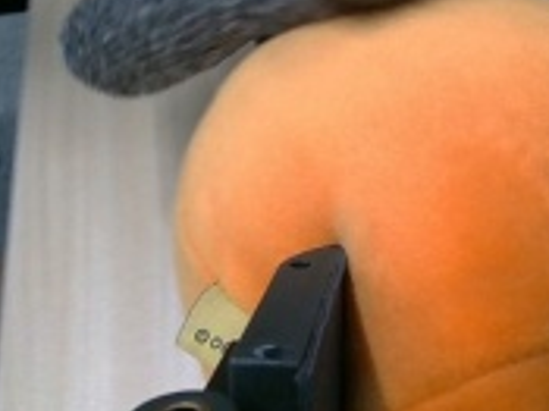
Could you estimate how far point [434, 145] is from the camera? I'd say 3.6 in.
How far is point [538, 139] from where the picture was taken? The camera is 3.6 in from point [538, 139].
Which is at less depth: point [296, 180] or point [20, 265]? Point [296, 180] is closer.
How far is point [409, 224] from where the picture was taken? About 3.4 in.
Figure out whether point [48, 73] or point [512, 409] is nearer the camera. point [512, 409]
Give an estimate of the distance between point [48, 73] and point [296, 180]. Around 9.7 in, point to point.
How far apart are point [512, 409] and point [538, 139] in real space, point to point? It's about 1.5 in.
